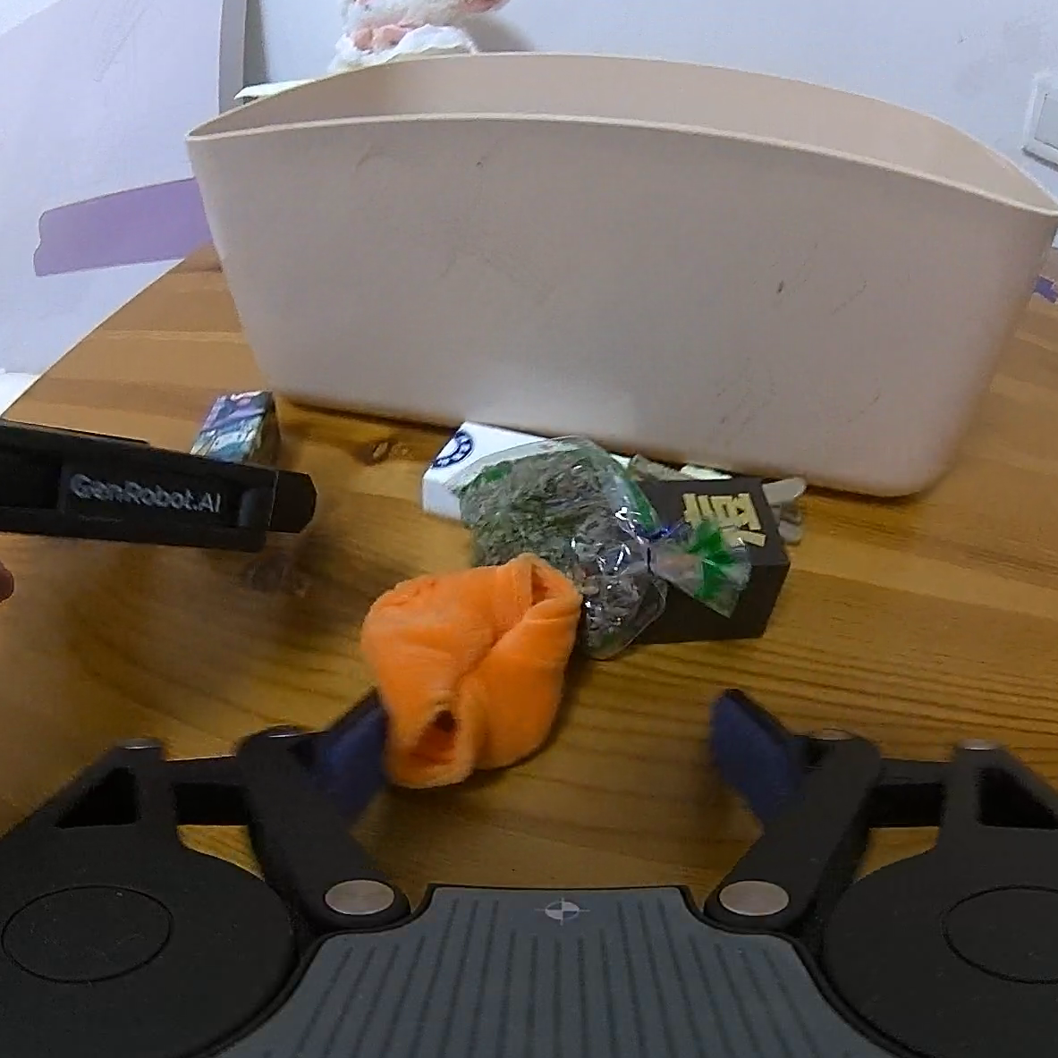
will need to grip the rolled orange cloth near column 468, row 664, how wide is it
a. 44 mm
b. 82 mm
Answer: a.
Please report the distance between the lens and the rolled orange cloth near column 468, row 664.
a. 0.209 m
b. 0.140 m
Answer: b.
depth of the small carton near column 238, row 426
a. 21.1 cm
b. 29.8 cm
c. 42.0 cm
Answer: a.
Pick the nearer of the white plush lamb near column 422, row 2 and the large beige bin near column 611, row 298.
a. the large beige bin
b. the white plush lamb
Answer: a.
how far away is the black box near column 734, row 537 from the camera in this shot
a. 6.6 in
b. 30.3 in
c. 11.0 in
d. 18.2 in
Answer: a.
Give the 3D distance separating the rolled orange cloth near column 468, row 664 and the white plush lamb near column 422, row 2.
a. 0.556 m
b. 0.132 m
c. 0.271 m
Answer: a.
